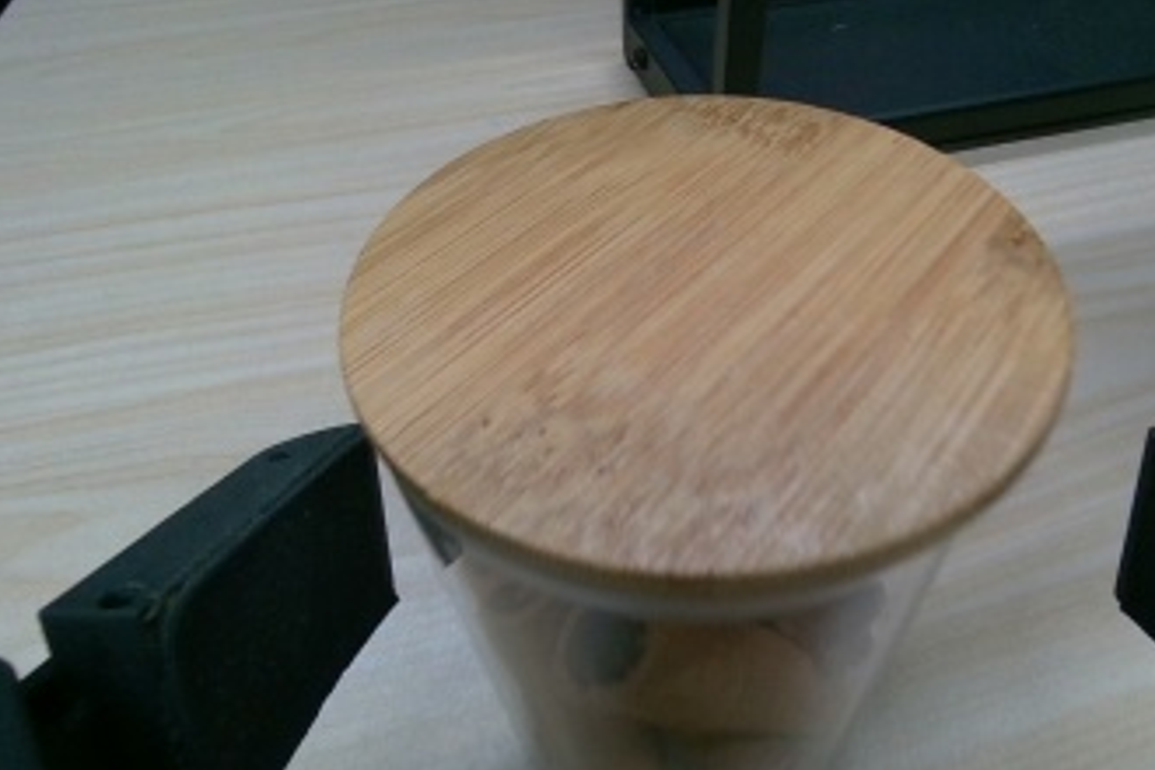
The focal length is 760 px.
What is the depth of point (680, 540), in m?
0.05
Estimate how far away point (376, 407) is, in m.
0.06
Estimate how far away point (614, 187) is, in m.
0.08
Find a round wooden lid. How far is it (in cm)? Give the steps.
Position in the image: (712, 334)
Edges: (344, 346), (1069, 346)
Apparent span = 1069 - 344 = 725 px
Actual span: about 6.2 cm
Distance = focal length * actual span / apparent span = 760 * 6.2 / 725 = 6.5 cm
